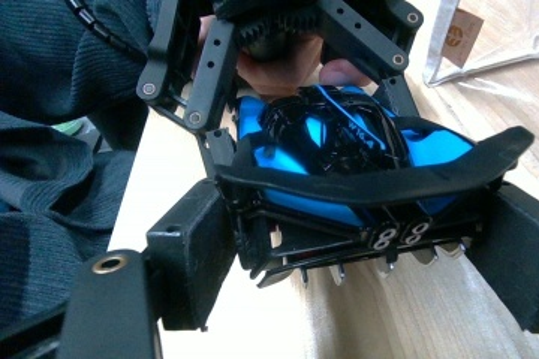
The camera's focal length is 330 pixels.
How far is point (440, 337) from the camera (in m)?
0.127
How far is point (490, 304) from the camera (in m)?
0.132
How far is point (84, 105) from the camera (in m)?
0.317
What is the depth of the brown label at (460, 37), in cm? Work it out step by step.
Real span ≈ 1.7 cm
Opposite edges: (448, 32), (474, 44)
Span in pixels = √((474 - 448)² + (44 - 32)²) = 29 px
Depth = focal length · real span / span in pixels = 330 · 1.7 / 29 = 19.3 cm
